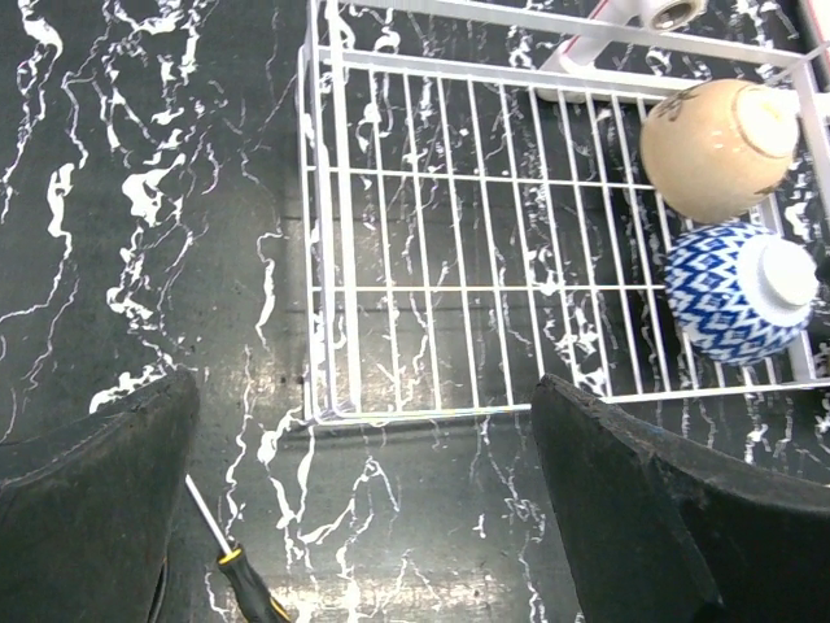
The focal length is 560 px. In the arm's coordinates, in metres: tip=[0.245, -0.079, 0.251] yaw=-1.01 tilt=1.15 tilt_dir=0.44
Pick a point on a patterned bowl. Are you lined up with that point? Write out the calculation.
Patterned bowl: pixel (739, 273)
Where the gripper would land if lowered straight down: (270, 433)
Error right in the image ≈ 0.317 m
Error up in the image ≈ 0.113 m
Image right, in the arm's axes = (cos(yaw), sin(yaw)) = (cos(-1.01), sin(-1.01)) = (0.532, -0.847)
Image up, in the arm's axes = (-sin(yaw), cos(yaw)) = (0.847, 0.532)
Move = error right × image right + error up × image up = 0.317 × (0.532, -0.847) + 0.113 × (0.847, 0.532) = (0.264, -0.208) m
New position = tip + move = (0.245, -0.079) + (0.264, -0.208) = (0.509, -0.287) m
Distance to move = √(0.264² + (-0.208)²) = 0.336 m
Lined up (within 0.02 m)? 0.336 ≥ 0.02, so no
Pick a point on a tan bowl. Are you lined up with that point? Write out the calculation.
Tan bowl: pixel (720, 130)
Where the gripper would land if lowered straight down: (270, 433)
Error right in the image ≈ 0.304 m
Error up in the image ≈ 0.217 m
Image right, in the arm's axes = (cos(yaw), sin(yaw)) = (cos(-1.01), sin(-1.01)) = (0.532, -0.847)
Image up, in the arm's axes = (-sin(yaw), cos(yaw)) = (0.847, 0.532)
Move = error right × image right + error up × image up = 0.304 × (0.532, -0.847) + 0.217 × (0.847, 0.532) = (0.346, -0.142) m
New position = tip + move = (0.245, -0.079) + (0.346, -0.142) = (0.591, -0.221) m
Distance to move = √(0.346² + (-0.142)²) = 0.374 m
Lined up (within 0.02 m)? 0.374 ≥ 0.02, so no
